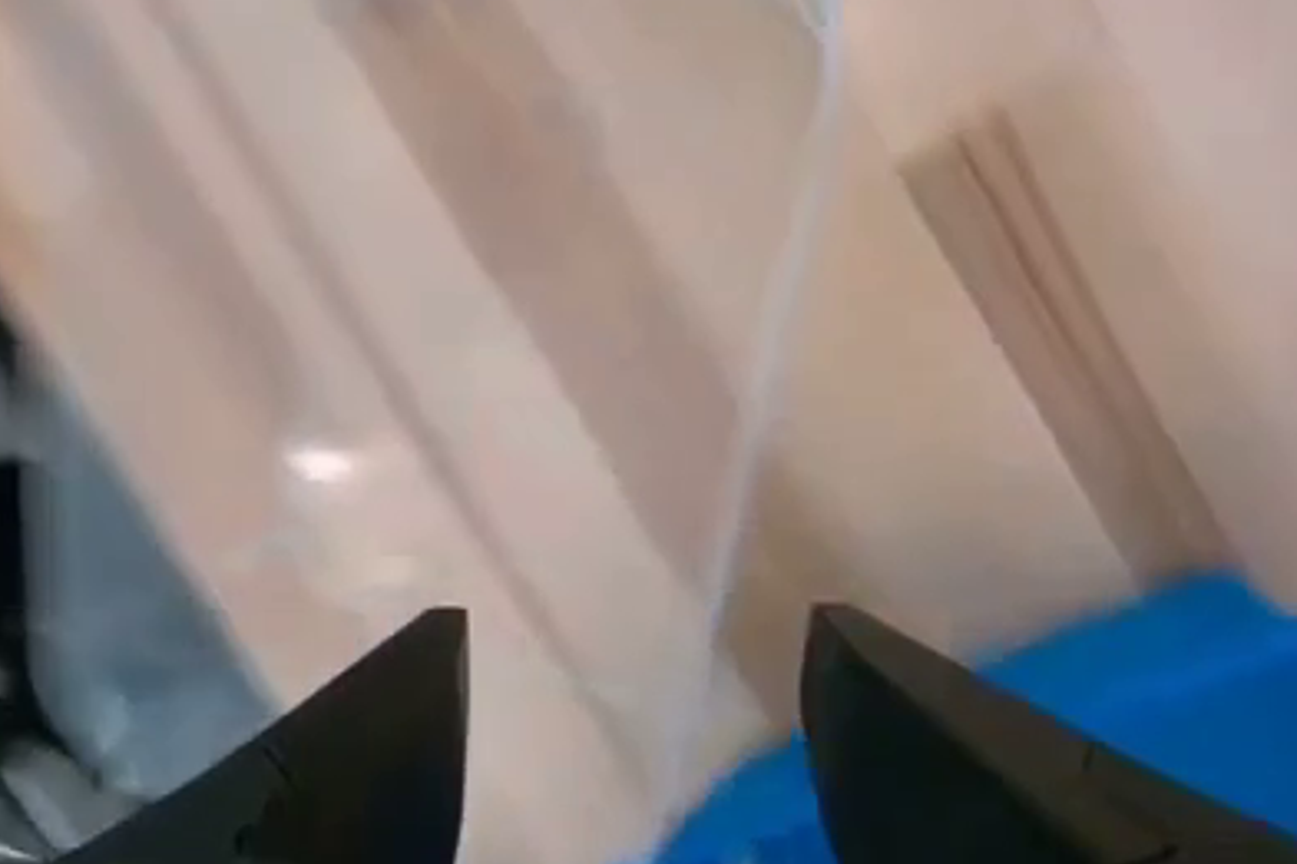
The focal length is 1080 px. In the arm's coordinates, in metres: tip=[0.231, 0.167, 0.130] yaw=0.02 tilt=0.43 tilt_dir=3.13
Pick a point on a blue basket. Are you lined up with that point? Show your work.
Blue basket: pixel (1212, 660)
Where the gripper would land: (865, 359)
Offset right in the picture ≈ 0.069 m
Offset up in the picture ≈ -0.039 m
Picture right, in the arm's axes = (cos(yaw), sin(yaw)) = (cos(0.02), sin(0.02)) = (1.000, 0.020)
Picture up, in the arm's axes = (-sin(yaw), cos(yaw)) = (-0.020, 1.000)
Move = offset right * picture right + offset up * picture up = 0.069 * (1.000, 0.020) + (-0.039) * (-0.020, 1.000) = (0.070, -0.038) m
Goal = tip + move = (0.231, 0.167) + (0.070, -0.038) = (0.301, 0.129) m
Length of the move = sqrt(0.070^2 + (-0.038)^2) = 0.080 m
Lined up (within 0.02 m)? 0.080 >= 0.02, so no
